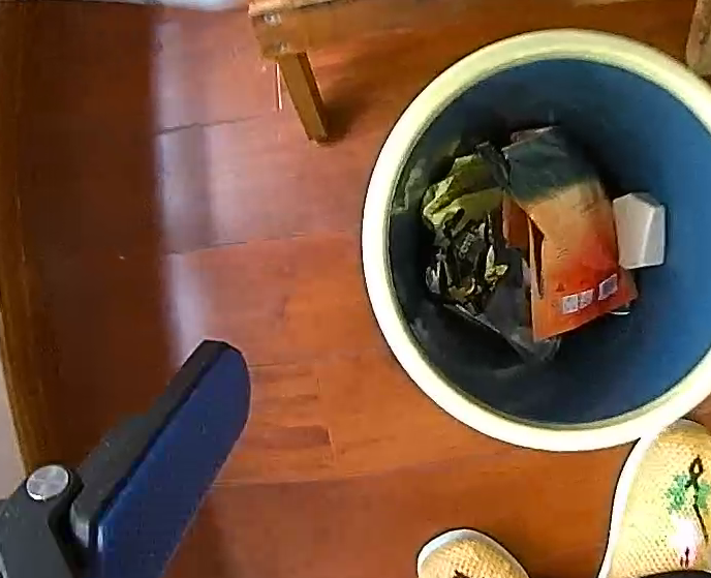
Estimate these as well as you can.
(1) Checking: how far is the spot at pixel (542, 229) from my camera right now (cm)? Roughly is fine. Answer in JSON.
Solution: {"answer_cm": 43}
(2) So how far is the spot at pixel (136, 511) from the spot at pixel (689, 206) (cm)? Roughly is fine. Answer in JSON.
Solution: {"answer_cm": 42}
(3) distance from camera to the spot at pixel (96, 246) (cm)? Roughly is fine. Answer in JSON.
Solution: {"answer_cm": 64}
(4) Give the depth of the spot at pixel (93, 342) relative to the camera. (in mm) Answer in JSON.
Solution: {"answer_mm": 646}
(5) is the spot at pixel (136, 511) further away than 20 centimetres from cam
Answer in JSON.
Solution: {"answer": false}
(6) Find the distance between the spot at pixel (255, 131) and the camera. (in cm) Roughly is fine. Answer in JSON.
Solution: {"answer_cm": 61}
